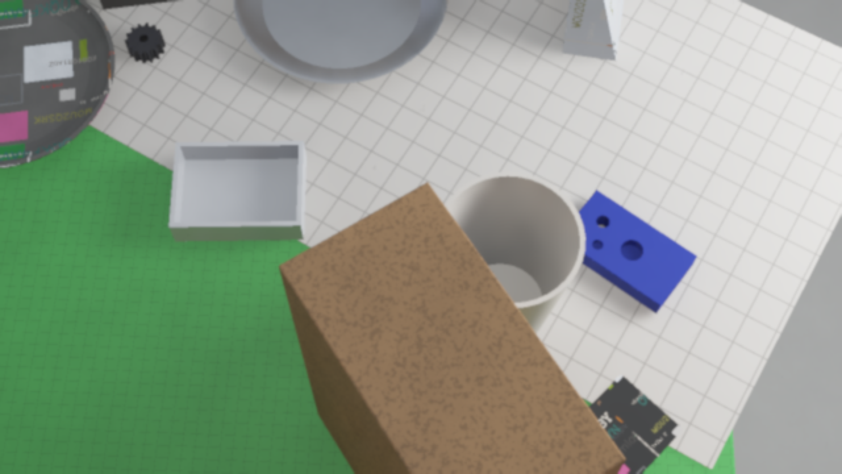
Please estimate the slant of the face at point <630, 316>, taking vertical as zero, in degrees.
90

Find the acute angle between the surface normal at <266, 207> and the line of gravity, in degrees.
0

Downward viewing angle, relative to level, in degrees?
65

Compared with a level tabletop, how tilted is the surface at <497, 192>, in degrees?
83

